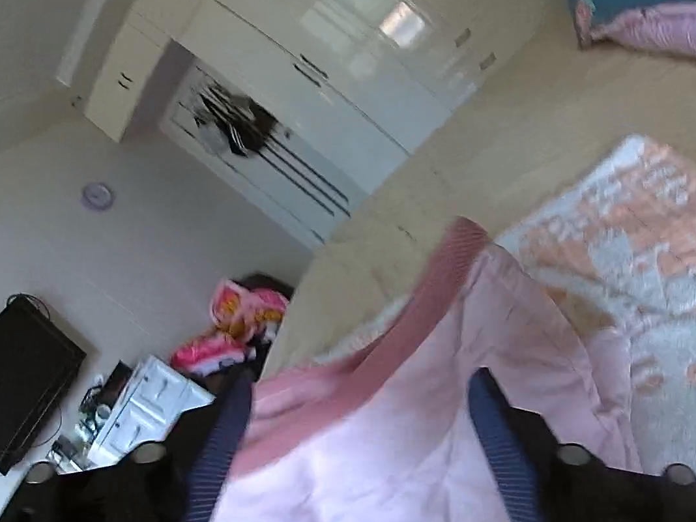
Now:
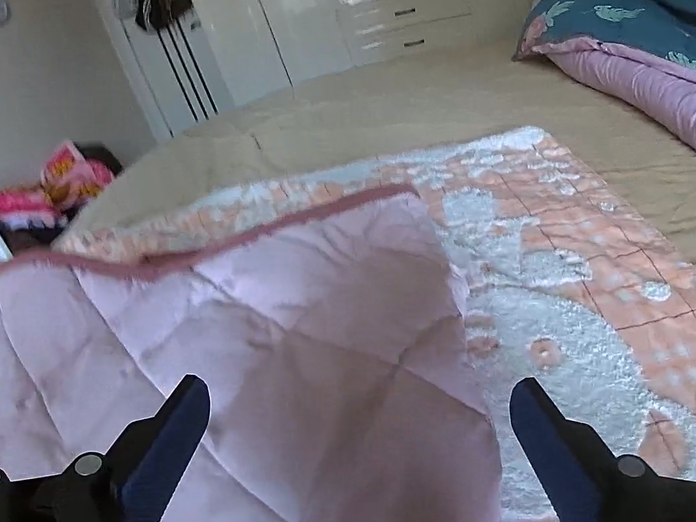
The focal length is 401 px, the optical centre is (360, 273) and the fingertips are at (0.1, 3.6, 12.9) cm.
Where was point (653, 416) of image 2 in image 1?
out of view
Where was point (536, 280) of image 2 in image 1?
[680, 307]
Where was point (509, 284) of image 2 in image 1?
[660, 319]
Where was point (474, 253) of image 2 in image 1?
[626, 300]
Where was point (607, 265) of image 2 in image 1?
out of view
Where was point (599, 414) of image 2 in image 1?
out of view
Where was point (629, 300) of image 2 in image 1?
out of view
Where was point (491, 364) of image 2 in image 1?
[658, 398]
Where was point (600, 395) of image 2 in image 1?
out of view
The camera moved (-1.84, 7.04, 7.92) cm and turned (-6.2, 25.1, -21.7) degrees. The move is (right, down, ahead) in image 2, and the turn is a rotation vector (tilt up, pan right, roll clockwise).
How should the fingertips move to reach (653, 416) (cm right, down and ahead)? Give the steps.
Same point in image 1: out of view, so can't triangulate
Depth ≈ 17.9 cm
Right of the camera ≈ 17.4 cm
Down from the camera ≈ 8.4 cm
From the fingertips = (right, down, depth) − fingertips = (17.4, 8.4, 17.9) − (0.1, 3.6, 12.9) = (17.3, 4.8, 5.0) cm
Between the fingers? no
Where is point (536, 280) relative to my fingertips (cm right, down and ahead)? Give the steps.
Same point in image 1: (680, 307)
Lens distortion: too large to triangulate
Depth ≈ 30.0 cm
Right of the camera ≈ 14.2 cm
Down from the camera ≈ 0.5 cm
From the fingertips = (right, down, depth) − fingertips = (14.2, 0.5, 30.0) − (0.1, 3.6, 12.9) = (14.1, -3.1, 17.1) cm
Between the fingers? no
